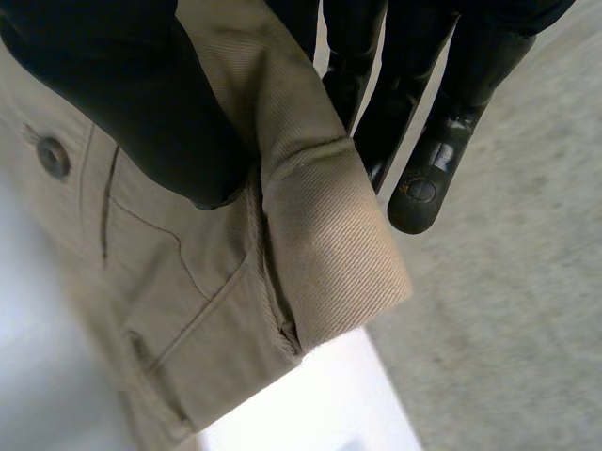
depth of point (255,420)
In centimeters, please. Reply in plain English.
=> About 42.3 cm from the camera.
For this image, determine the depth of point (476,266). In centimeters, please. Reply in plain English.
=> The depth is 65.1 cm.
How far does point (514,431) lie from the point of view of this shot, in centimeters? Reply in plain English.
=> Point (514,431) sits about 62.0 cm away.
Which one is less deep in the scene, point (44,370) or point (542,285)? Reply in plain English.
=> It's point (44,370).
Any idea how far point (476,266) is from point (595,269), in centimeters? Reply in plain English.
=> Close to 16.7 cm.
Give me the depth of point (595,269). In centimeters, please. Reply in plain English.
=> 56.3 cm from the camera.
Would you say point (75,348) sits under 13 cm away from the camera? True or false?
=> False.
